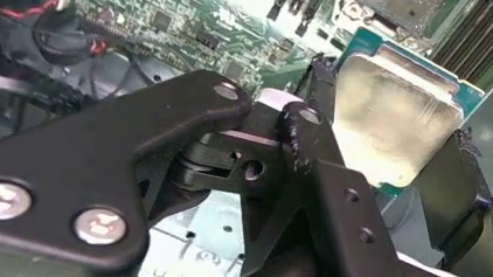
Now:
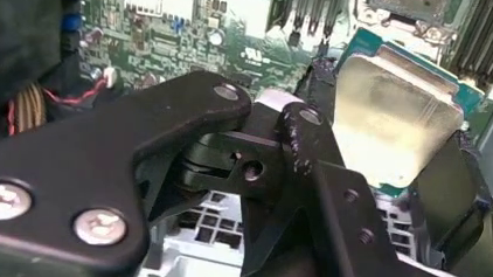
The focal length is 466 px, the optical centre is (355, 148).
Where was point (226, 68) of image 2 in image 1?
[194, 23]
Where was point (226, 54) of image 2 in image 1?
[197, 9]
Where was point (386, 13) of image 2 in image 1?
[370, 11]
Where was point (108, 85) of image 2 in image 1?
[57, 8]
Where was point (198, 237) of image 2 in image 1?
hidden
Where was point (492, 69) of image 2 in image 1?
hidden
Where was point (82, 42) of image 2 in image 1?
out of view
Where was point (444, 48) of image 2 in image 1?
hidden
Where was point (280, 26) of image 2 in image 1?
out of view
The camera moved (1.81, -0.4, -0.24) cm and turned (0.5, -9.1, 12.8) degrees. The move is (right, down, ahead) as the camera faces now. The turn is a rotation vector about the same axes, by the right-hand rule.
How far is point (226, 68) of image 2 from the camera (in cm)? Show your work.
Same point in image 1: (194, 23)
Lens distortion: small
Corrected for the turn = (194, 23) rotated by (-0.5, 9.1, -12.8) degrees = (251, 62)
Shift in x = 251 - 226 = 25 px
Pixels from centre = 251 - 355 = -104 px
Depth = (focal length · move right - pixels from centre · move ahead) / shift = (466 · 1.81 - (-104) · (-0.24)) / 25 = (843.46 - 24.96) / 25 = 818.5 / 25 = 32.7 cm
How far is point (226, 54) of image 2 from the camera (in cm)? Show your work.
Same point in image 1: (197, 9)
Lens distortion: small
Corrected for the turn = (197, 9) rotated by (-0.5, 9.1, -12.8) degrees = (251, 48)
Shift in x = 251 - 226 = 25 px
Pixels from centre = 251 - 355 = -104 px
Depth = (focal length · move right - pixels from centre · move ahead) / shift = (466 · 1.81 - (-104) · (-0.24)) / 25 = (843.46 - 24.96) / 25 = 818.5 / 25 = 32.7 cm
